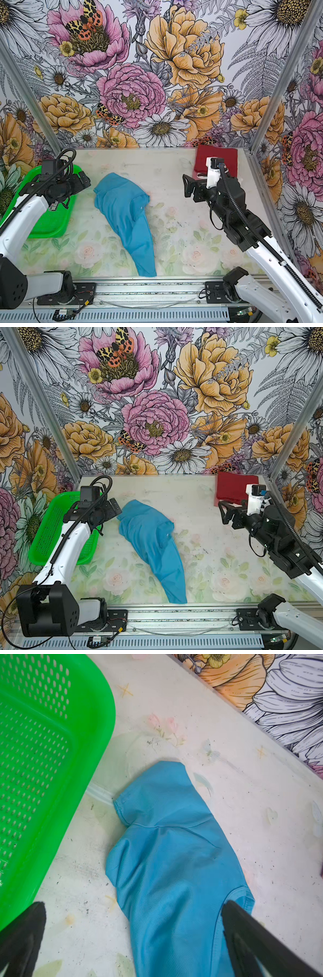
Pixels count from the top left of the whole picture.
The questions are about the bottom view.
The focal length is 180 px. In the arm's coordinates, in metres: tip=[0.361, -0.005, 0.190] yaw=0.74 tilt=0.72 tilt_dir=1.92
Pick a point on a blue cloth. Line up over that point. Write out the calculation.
Blue cloth: pixel (173, 863)
Where the gripper would land: (93, 871)
Gap right in the image ~ 0.124 m
Gap up in the image ~ 0.008 m
Image right, in the arm's axes = (cos(yaw), sin(yaw)) = (cos(0.74), sin(0.74)) = (0.738, 0.674)
Image up, in the arm's axes = (-sin(yaw), cos(yaw)) = (-0.674, 0.738)
Move = gap right * image right + gap up * image up = 0.124 * (0.738, 0.674) + 0.008 * (-0.674, 0.738) = (0.086, 0.089) m
New position = tip + move = (0.361, -0.005) + (0.086, 0.089) = (0.447, 0.084) m
Length of the move = sqrt(0.086**2 + 0.089**2) = 0.124 m
Lined up before the move (within 0.02 m)? 0.124 >= 0.02, so no
